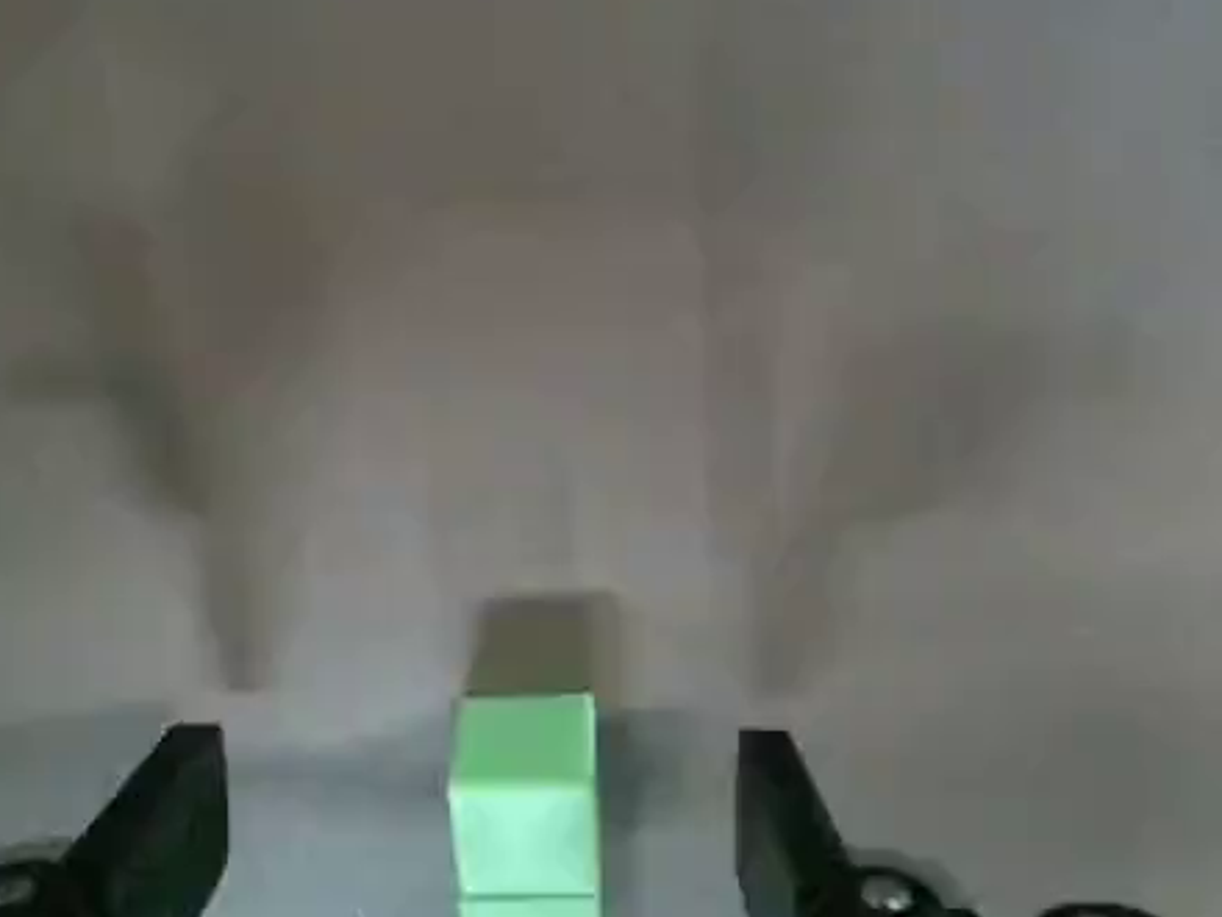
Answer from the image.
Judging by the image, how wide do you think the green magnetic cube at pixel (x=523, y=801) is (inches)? Around 0.7 inches.
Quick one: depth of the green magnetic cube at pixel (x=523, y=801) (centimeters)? Around 13.9 centimeters.
